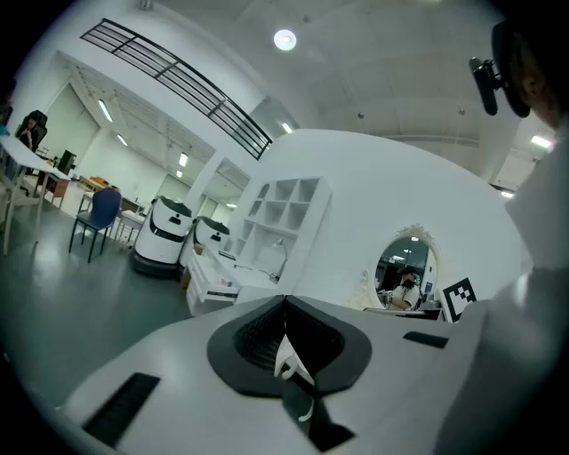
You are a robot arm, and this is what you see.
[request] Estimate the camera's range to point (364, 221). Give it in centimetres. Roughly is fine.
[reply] 109
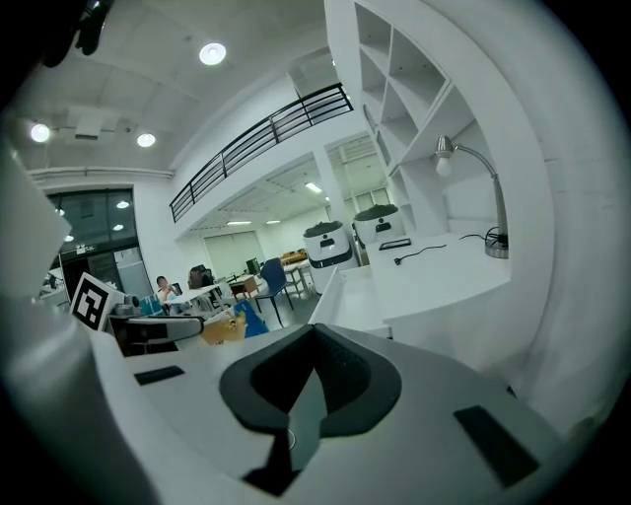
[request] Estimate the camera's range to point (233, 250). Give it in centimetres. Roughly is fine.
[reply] 545
